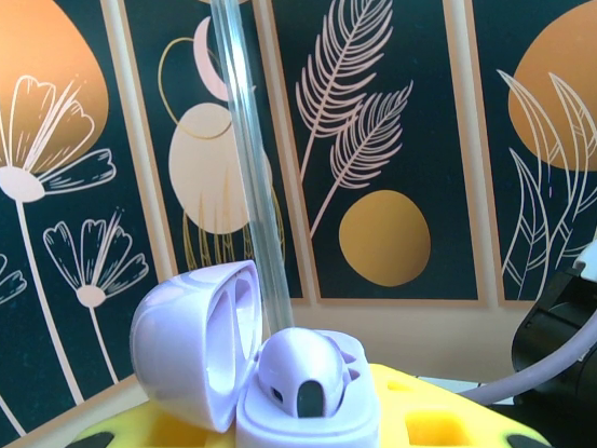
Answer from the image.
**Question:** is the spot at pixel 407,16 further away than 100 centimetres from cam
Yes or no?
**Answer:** No.

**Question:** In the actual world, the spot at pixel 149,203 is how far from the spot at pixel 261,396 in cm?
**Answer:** Approximately 66.8 centimetres.

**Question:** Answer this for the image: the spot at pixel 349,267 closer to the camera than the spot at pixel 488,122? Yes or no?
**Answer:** No.

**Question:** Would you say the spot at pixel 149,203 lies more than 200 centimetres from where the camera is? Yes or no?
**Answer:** No.

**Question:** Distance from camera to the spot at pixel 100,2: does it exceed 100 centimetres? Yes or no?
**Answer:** No.

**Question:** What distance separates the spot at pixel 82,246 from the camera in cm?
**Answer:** Approximately 58.9 centimetres.

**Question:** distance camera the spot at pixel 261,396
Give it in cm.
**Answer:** Approximately 6.5 centimetres.

